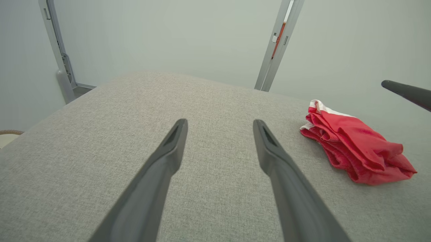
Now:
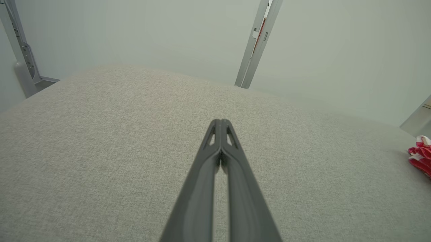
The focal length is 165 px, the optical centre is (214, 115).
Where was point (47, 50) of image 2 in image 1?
[83, 59]
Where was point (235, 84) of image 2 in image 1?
[255, 87]
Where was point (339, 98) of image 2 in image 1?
[364, 101]
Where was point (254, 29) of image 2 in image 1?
[274, 34]
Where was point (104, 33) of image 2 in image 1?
[133, 43]
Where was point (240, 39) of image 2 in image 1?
[260, 44]
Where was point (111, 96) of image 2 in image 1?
[146, 98]
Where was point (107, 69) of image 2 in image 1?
[139, 75]
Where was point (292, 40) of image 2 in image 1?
[313, 43]
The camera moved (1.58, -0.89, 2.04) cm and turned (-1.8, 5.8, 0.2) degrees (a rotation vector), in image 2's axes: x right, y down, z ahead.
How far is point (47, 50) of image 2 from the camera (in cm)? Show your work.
Same point in image 1: (83, 59)
Lens distortion: too large to triangulate
Estimated depth ~ 72.8 cm
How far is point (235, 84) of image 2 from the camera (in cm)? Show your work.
Same point in image 1: (255, 87)
Lens distortion: small
Corrected for the turn = (255, 87) rotated by (1.8, -5.8, -0.2) degrees = (238, 82)
Shift in x = 238 - 235 = 3 px, too small to triangulate
Estimated depth ~ 80.9 cm
